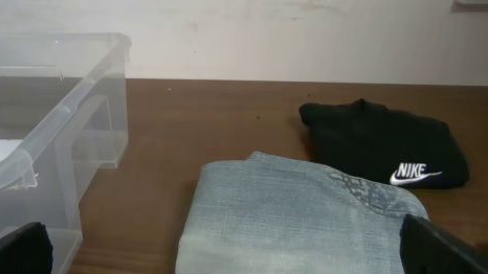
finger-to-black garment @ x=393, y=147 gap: 353 millimeters
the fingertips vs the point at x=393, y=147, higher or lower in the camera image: lower
